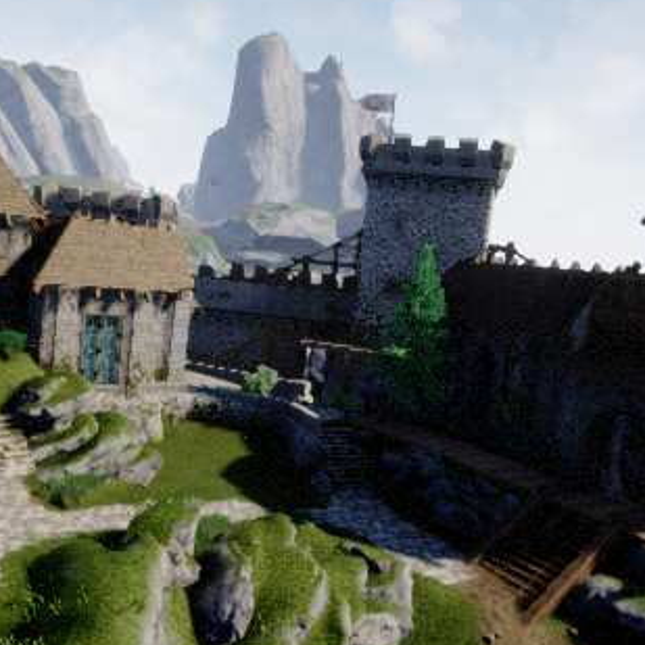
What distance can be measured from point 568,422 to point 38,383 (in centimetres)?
2233

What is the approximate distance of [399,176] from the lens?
178ft

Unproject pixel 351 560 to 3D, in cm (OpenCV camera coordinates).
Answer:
(86, 800, 2294)

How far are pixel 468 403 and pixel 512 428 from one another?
9.88 ft

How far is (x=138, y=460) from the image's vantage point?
26.9 metres

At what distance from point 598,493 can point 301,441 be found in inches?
514

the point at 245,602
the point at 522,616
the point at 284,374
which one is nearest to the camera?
the point at 245,602

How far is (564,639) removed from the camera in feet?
71.7

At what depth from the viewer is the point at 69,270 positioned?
3068cm

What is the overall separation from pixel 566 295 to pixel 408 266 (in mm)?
22340

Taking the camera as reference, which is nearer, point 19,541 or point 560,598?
point 19,541

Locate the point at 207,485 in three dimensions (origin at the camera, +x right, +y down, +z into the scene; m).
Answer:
(-5.15, 7.12, 29.12)

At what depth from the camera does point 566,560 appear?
24.9 m

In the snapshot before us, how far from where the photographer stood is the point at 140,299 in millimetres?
32897

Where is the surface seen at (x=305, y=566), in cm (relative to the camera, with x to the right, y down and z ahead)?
(-63, 765, 2125)

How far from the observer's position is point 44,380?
89.3ft

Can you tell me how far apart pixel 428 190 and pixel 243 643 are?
138ft

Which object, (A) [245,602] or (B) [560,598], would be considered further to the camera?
(B) [560,598]

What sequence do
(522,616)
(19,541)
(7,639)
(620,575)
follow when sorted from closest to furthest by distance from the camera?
1. (7,639)
2. (19,541)
3. (522,616)
4. (620,575)

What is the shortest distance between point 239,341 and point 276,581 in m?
39.8

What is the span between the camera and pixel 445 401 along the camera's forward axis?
38.3m

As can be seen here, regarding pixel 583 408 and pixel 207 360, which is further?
pixel 207 360

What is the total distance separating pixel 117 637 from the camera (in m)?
14.9
